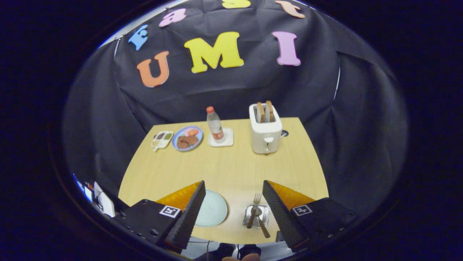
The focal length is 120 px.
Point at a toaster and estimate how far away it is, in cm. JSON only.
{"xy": [266, 132], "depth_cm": 41.1}
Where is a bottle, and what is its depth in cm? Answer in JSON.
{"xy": [215, 125], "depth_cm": 51.4}
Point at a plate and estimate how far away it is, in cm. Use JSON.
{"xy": [214, 208], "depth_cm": 33.9}
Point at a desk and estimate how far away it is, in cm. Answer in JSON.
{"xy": [231, 166], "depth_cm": 48.7}
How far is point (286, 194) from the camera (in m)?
0.098
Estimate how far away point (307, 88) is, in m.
0.604
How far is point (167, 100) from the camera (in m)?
0.763
